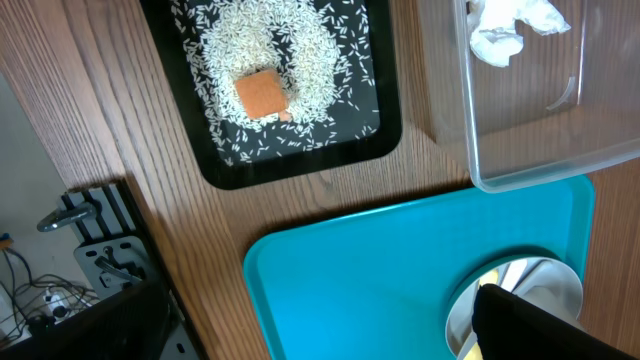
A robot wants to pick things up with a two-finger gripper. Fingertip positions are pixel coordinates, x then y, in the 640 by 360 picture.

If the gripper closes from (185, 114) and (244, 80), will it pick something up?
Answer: No

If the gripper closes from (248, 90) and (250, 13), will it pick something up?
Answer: No

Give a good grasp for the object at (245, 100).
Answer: [[232, 102], [294, 83]]

